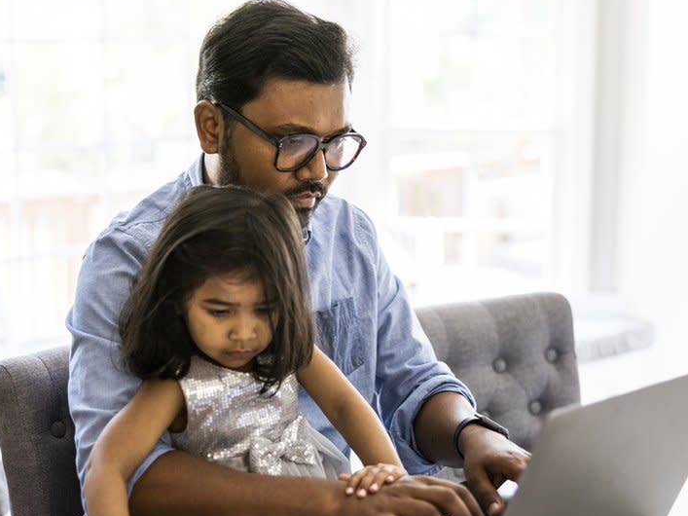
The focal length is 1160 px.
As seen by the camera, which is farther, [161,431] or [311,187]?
[311,187]

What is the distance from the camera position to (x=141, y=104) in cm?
373

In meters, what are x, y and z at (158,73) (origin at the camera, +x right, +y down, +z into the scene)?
(-0.60, -0.59, 3.74)

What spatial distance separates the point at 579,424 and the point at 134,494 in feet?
1.98

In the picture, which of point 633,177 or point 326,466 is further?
point 633,177

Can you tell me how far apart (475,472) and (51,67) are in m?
2.45

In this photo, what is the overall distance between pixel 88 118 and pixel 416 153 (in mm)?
1104

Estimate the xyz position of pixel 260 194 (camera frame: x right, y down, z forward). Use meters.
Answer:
(-0.11, -0.08, 1.50)

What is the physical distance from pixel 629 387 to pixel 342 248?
2.27 metres

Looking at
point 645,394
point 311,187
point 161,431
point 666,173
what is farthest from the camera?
point 666,173

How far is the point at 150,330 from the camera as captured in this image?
56.1 inches

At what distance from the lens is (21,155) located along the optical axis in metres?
3.55

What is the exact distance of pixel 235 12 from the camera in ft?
5.69

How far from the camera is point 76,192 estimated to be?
12.1 ft

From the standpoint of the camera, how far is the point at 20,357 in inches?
63.2

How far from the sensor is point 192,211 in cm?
143

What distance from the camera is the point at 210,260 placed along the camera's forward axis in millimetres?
1407

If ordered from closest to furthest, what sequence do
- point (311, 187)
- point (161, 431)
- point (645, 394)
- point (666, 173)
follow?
point (645, 394), point (161, 431), point (311, 187), point (666, 173)

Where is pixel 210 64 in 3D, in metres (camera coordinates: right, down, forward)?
(-0.20, -0.29, 1.75)

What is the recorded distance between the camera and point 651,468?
1.26 metres

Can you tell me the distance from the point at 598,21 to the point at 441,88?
57cm

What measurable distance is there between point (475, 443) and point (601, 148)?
2568 millimetres
